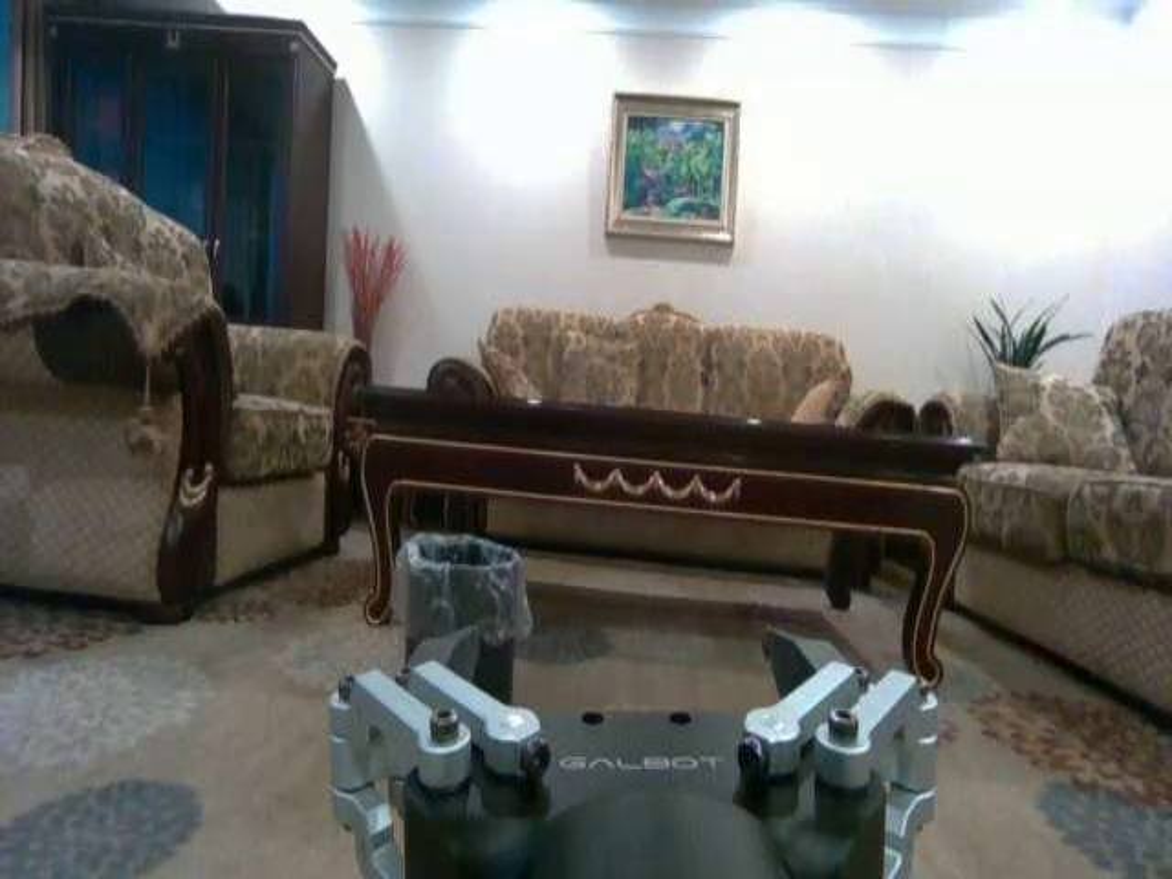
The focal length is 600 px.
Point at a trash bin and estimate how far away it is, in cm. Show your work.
Position in the image: (458, 581)
Edges: (398, 595), (529, 630)
Size in pixels = sqrt((529 - 398)^2 + (630 - 595)^2) = 136 px
Real size: about 25.1 cm
Depth = focal length * real size / size in pixels = 600 * 25.1 / 136 = 110.7 cm
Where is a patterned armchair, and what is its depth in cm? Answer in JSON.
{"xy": [173, 438], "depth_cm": 152.3}
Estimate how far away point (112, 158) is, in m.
3.449
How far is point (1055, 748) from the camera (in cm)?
127.4
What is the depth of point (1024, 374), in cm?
221.6
